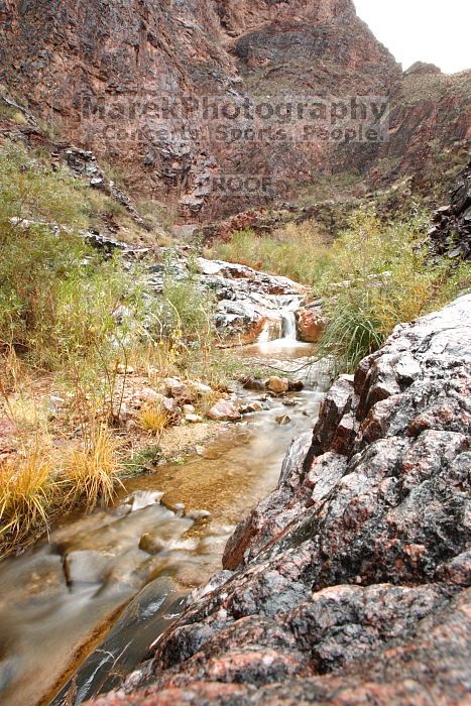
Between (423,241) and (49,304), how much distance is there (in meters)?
4.67

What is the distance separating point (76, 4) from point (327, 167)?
19.1 meters

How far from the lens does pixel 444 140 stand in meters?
22.7

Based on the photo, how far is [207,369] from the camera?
15.2 feet

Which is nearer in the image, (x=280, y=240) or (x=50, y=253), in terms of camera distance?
(x=50, y=253)

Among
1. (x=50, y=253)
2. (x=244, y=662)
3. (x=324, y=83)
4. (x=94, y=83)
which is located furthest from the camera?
(x=324, y=83)

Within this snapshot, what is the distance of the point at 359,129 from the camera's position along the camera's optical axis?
3178cm

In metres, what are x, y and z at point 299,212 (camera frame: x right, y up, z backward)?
(3.72, 8.24, -22.64)

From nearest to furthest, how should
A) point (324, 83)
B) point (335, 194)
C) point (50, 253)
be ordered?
point (50, 253) < point (335, 194) < point (324, 83)

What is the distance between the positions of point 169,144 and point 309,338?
20438mm

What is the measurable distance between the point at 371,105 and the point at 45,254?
3705 centimetres

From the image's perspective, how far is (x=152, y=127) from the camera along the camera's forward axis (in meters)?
22.7

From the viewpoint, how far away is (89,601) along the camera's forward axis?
1.71m

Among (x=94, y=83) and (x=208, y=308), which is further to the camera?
(x=94, y=83)

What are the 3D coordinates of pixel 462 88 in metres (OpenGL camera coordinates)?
(14.23, 16.60, -24.25)

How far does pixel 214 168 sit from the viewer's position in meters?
26.2

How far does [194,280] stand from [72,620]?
4984mm

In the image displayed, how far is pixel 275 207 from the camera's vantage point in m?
26.0

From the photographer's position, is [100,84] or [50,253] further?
[100,84]

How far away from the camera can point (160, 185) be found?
22.9m

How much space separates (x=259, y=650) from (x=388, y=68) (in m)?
46.8

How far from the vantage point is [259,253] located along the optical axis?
1492cm

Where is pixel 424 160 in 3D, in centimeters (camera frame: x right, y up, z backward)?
(1109, 1130, -2273)
